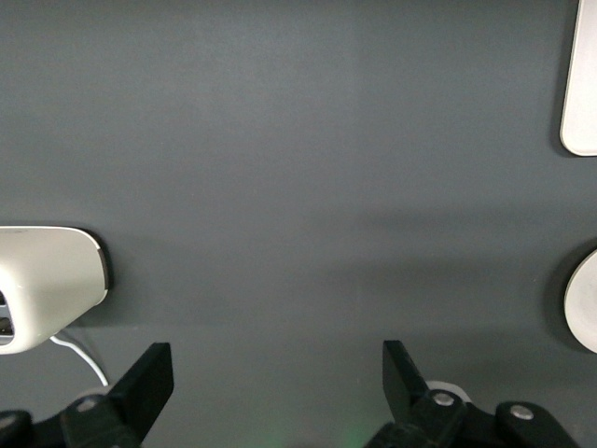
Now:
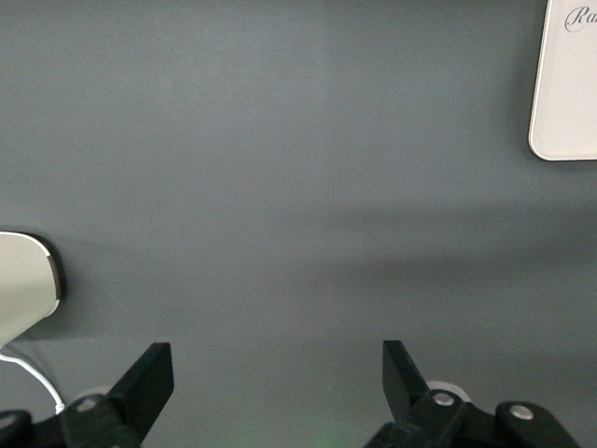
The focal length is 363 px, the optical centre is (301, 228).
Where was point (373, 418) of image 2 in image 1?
hidden
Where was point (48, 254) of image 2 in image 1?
[98, 247]
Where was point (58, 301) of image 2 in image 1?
[106, 291]
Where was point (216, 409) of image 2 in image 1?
[249, 397]
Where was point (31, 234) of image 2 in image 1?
[83, 229]
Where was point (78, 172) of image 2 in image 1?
[125, 171]
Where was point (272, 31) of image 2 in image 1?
[305, 36]
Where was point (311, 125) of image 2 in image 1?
[341, 125]
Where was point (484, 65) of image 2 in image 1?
[514, 62]
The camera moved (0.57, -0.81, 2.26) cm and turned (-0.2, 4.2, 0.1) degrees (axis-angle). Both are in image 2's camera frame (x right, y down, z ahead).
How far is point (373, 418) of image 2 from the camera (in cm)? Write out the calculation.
Match in image 1: hidden, so can't triangulate
Depth: about 60.6 cm
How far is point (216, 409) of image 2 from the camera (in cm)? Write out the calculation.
Match in image 1: (249, 397)
Lens distortion: small
With the camera's turn undone = (249, 397) rotated by (0.2, -4.2, -0.1) degrees = (222, 398)
Disparity in y = 398 - 409 = -11 px
Pixels from centre = 398 - 228 = 170 px
Depth = (focal length * move down - pixels from centre * move ahead) / disparity = (363 * (-0.81) - 170 * 2.26) / (-11) = (-294.03 - 384.2) / (-11) = -678.23 / (-11) = 61.7 cm
